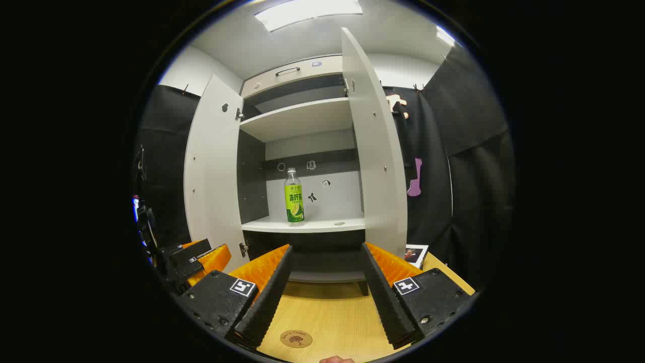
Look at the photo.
At what distance from the camera does point (307, 179) appear? A rough figure will do. Spell it out.
eighty centimetres
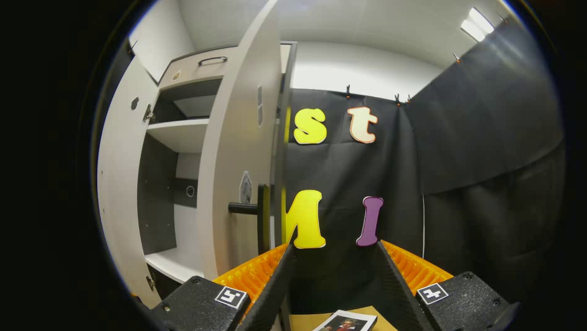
At what distance from the camera does point (403, 57) appear? A rough figure will do. Spell it out.
one hundred fifty-nine centimetres
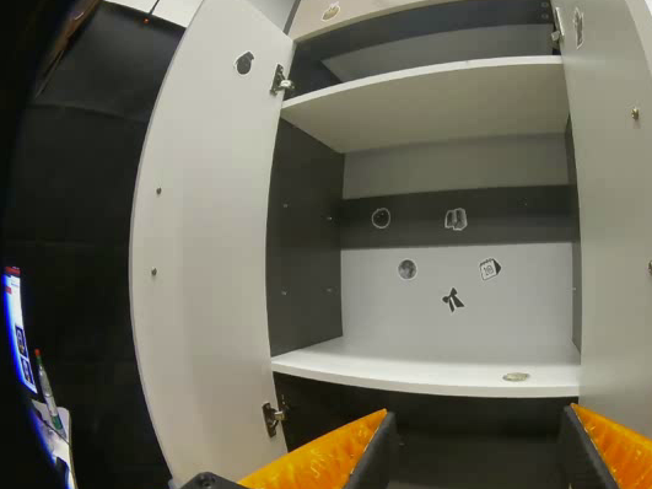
At what distance from the camera does point (512, 361) appear? A rough figure will do. Spell it out.
fifty centimetres
